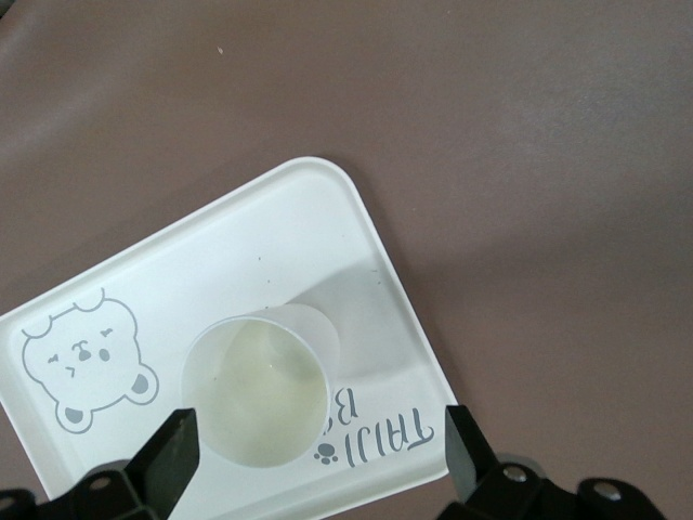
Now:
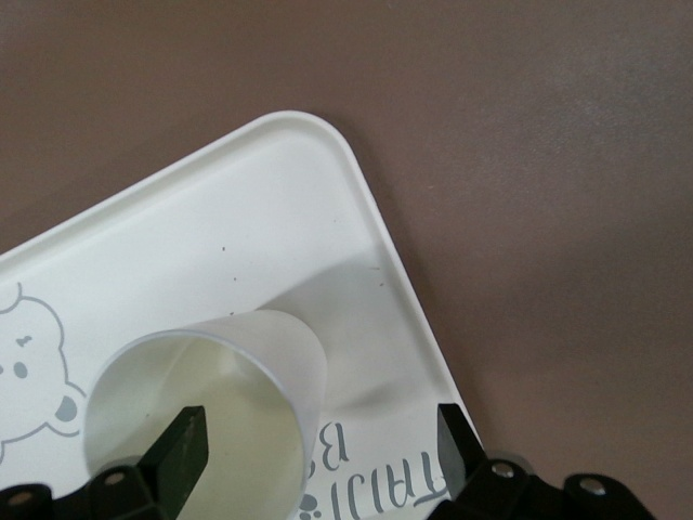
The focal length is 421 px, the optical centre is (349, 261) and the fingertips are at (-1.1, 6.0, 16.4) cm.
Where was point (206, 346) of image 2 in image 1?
[251, 331]
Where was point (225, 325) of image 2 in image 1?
[262, 316]
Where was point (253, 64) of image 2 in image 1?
[279, 120]
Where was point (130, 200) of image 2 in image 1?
[189, 224]
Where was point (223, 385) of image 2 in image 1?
[262, 361]
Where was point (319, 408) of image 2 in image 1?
[334, 377]
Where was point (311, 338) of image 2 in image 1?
[327, 324]
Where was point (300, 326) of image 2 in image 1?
[319, 315]
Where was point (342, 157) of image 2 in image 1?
[347, 189]
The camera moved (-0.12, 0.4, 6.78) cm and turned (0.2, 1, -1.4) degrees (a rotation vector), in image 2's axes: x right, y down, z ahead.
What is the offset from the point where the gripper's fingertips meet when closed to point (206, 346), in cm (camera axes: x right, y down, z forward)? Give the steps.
Same point in image 1: (251, 331)
Lens distortion: small
Without the rotation = (251, 331) rotated by (-0.2, -1, 1.4) degrees = (241, 330)
Parallax in x = 241 − 206 = 35 px
Pixels from centre = 241 − 349 = -108 px
Depth = (focal length × move right − pixels from centre × move ahead) / parallax = (421 × (-0.12) − (-108) × 6.78) / 35 = (-50.52 − (-732.24)) / 35 = 681.72 / 35 = 19.5 cm
Right of the camera = (x − centre x) × depth / focal length = (206 − 349) × 19.5 / 421 = -6.6 cm
Down from the camera = (y − centre y) × depth / focal length = (346 − 261) × 19.5 / 421 = 3.9 cm
From the fingertips = (right, down, depth) − fingertips = (-6.6, 3.9, 19.5) − (-1.1, 6.0, 16.4) = (-5.5, -2.1, 3.1) cm
Between the fingers? no
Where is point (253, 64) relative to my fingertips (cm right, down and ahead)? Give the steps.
Same point in image 1: (279, 120)
Lens distortion: small
Without the rotation = (279, 120) rotated by (-0.2, -1, 1.4) degrees = (275, 119)
Parallax in y = 119 − 64 = 55 px
Pixels from centre = 119 − 261 = -142 px
Depth = (focal length × move down − pixels from centre × move ahead) / parallax = (421 × 0.4 − (-142) × 6.78) / 55 = (168.4 − (-962.76)) / 55 = 1131.16 / 55 = 20.6 cm
Right of the camera = (x − centre x) × depth / focal length = (253 − 349) × 20.6 / 421 = -4.7 cm
Down from the camera = (y − centre y) × depth / focal length = (64 − 261) × 20.6 / 421 = -9.6 cm
From the fingertips = (right, down, depth) − fingertips = (-4.7, -9.6, 20.6) − (-1.1, 6.0, 16.4) = (-3.6, -15.6, 4.2) cm
Between the fingers? no
